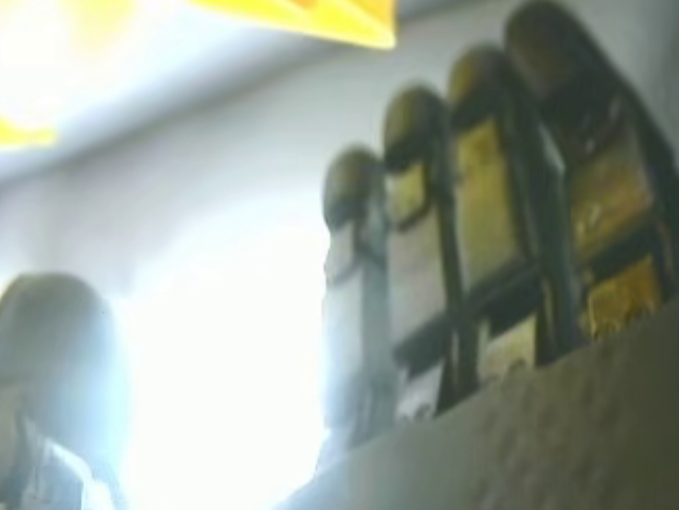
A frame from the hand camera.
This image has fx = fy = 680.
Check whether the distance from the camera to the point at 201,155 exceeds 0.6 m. No.
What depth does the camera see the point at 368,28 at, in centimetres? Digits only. 21.1
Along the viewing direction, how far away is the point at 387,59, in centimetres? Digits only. 37.5
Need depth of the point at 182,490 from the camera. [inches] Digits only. 18.2
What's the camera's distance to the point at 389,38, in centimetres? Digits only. 21.1
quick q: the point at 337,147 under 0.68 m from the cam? Yes.
